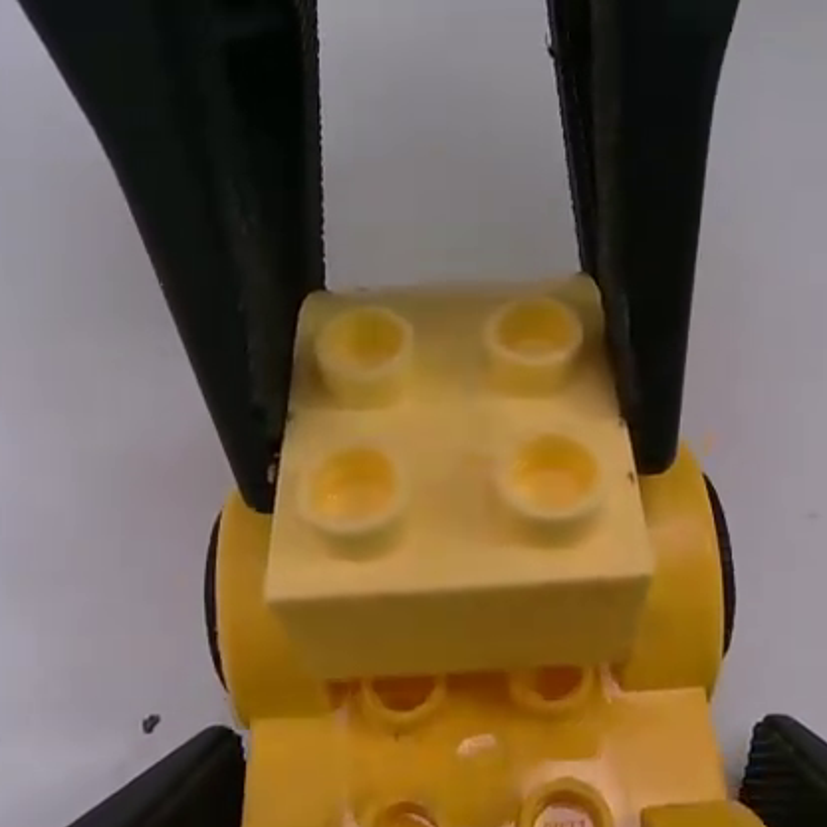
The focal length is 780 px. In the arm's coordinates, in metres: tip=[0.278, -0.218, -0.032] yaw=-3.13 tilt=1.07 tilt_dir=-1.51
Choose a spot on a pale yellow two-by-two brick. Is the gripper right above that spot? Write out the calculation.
Pale yellow two-by-two brick: pixel (459, 429)
Where the gripper would land: (499, 764)
Gap right in the image ≈ 0.000 m
Gap up in the image ≈ 0.020 m
Image right, in the arm's axes = (cos(yaw), sin(yaw)) = (cos(-3.13), sin(-3.13)) = (-1.000, -0.012)
Image up, in the arm's axes = (-sin(yaw), cos(yaw)) = (0.012, -1.000)
Move = gap right * image right + gap up * image up = 0.000 * (-1.000, -0.012) + 0.020 * (0.012, -1.000) = (0.000, -0.020) m
Target = tip + move = (0.278, -0.218) + (0.000, -0.020) = (0.278, -0.238) m
Distance to move = sqrt(0.000^2 + (-0.020)^2) = 0.02000 m
Lined up (within 0.02 m)? 0.02000 >= 0.02, so no
